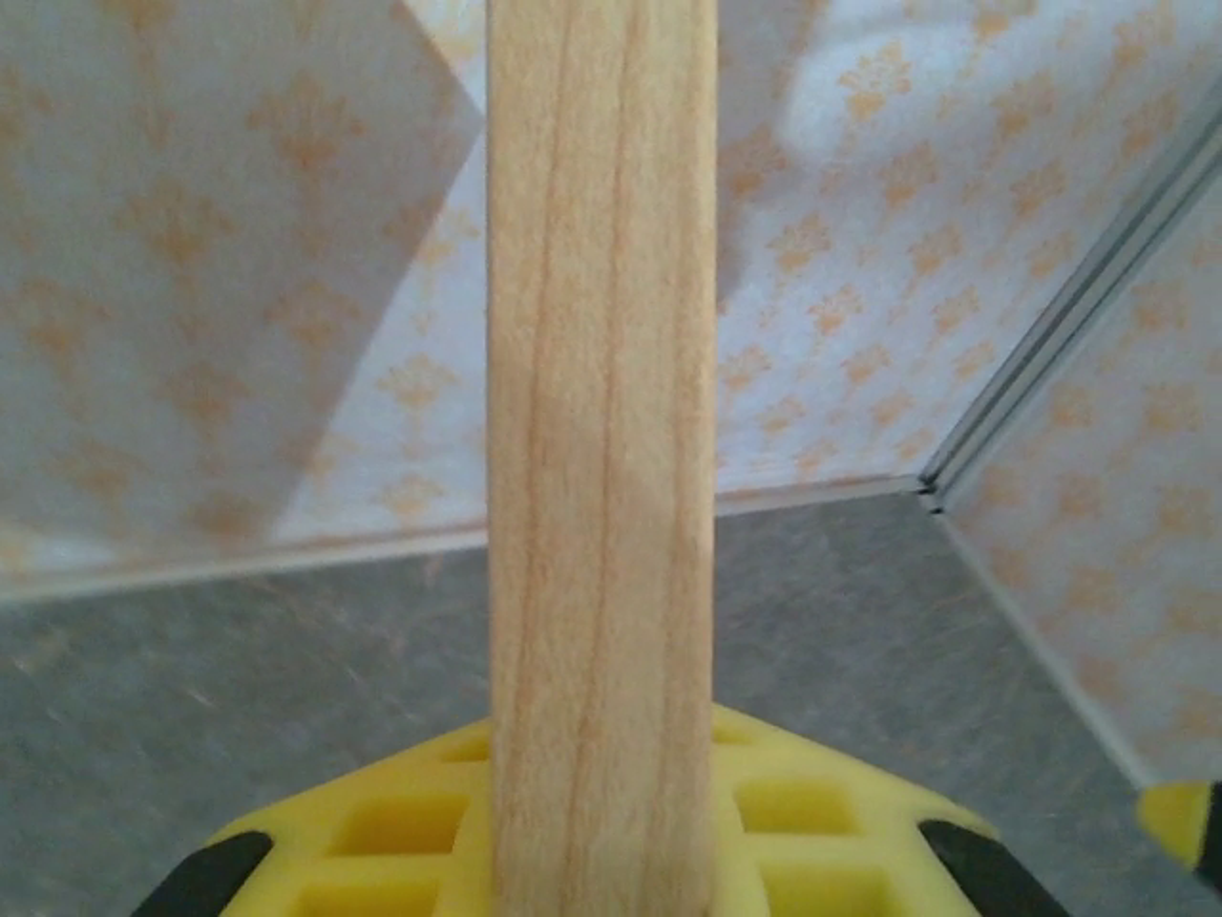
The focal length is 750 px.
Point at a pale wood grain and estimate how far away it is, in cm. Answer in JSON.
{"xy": [602, 383], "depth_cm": 5.7}
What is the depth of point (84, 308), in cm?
43.5
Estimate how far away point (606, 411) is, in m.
0.057
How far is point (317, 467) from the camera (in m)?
0.580
